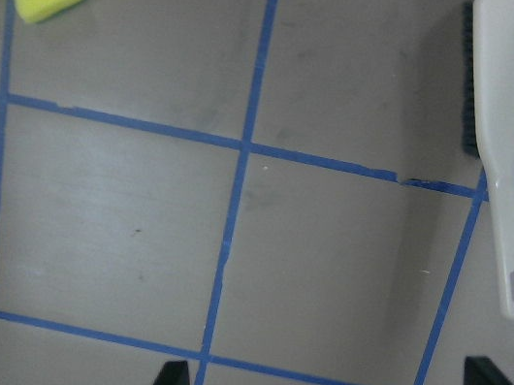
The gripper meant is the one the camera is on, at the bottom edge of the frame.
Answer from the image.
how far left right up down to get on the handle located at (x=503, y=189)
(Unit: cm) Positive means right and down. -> (+17.1, -5.2)
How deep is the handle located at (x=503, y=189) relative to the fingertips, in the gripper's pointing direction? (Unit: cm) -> 23.2
